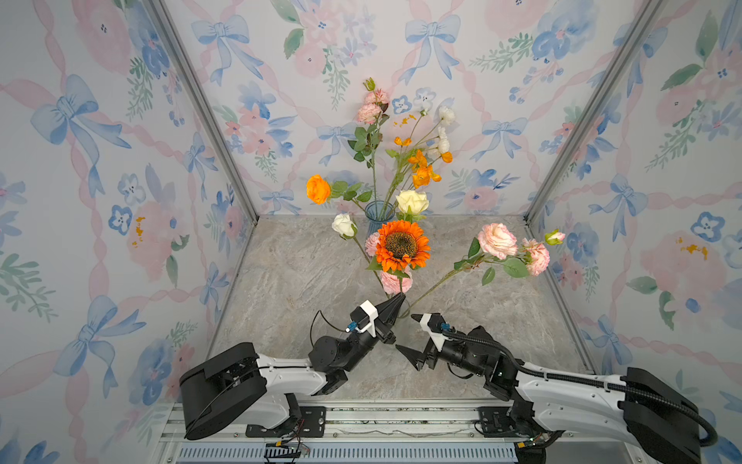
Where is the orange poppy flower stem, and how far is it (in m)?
(423, 173), 0.834 m
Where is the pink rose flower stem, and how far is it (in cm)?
(366, 139), 89.0 cm
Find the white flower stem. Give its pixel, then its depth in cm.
(441, 143), 86.4 cm
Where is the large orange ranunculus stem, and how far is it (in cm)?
(320, 191), 72.0 cm
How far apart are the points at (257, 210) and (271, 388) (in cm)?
92.9
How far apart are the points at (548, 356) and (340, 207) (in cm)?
91.2
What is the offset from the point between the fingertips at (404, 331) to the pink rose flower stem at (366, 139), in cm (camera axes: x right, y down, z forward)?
-10.0, -55.0, 14.4
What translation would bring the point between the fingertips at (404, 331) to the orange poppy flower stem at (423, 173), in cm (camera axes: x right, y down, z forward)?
6.5, -43.0, 8.8
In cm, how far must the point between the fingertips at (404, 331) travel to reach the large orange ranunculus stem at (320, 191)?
41.4
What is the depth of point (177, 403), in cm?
79.3
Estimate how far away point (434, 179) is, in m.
0.825
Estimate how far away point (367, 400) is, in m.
0.803
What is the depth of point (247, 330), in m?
0.920
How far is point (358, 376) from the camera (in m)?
0.836
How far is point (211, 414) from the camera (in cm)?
41.9
